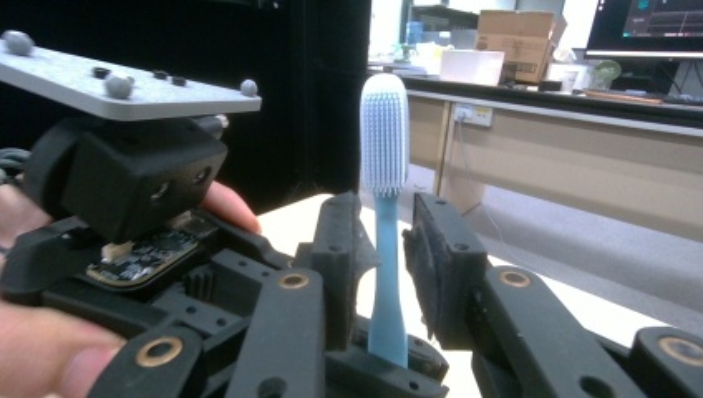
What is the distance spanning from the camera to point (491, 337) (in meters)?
0.069

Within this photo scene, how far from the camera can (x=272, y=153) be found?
1491 mm

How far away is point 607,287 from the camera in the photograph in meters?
1.539

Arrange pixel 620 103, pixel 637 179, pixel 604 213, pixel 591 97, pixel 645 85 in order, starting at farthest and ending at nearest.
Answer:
pixel 645 85
pixel 604 213
pixel 637 179
pixel 591 97
pixel 620 103

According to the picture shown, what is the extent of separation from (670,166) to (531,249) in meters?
0.718

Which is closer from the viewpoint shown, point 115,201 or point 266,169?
point 115,201

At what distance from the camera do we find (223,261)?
0.142 m

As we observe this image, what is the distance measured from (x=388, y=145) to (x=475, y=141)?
159.0 cm

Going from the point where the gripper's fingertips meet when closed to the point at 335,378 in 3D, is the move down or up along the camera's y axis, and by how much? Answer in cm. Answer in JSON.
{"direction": "down", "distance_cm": 5.1}

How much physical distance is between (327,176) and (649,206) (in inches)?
46.30

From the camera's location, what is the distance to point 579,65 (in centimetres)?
153.0

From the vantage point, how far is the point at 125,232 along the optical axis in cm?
11.4

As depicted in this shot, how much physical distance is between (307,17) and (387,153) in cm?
137.7

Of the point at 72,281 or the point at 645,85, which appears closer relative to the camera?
the point at 72,281

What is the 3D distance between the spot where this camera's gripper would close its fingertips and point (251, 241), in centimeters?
6.6

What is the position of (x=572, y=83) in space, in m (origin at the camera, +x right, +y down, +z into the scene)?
(0.910, -0.473, 1.469)

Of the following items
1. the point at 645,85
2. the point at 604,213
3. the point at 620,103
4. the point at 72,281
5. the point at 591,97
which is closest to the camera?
the point at 72,281

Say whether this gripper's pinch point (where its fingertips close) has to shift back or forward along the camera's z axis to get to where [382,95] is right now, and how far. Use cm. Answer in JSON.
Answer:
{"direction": "back", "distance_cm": 2.6}

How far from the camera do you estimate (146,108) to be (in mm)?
102

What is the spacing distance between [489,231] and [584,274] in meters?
0.470

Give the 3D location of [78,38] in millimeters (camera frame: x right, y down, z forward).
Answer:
(-709, -417, 932)

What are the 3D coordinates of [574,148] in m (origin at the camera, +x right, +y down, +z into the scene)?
(0.831, -0.188, 1.332)

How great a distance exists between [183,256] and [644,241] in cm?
235.6

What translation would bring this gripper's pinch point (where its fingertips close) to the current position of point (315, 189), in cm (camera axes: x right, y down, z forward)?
(-16.3, -4.6, 147.9)

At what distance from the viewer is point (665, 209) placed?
121.3 cm

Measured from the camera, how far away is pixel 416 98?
167.2 centimetres

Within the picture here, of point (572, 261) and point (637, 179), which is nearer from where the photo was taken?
point (637, 179)
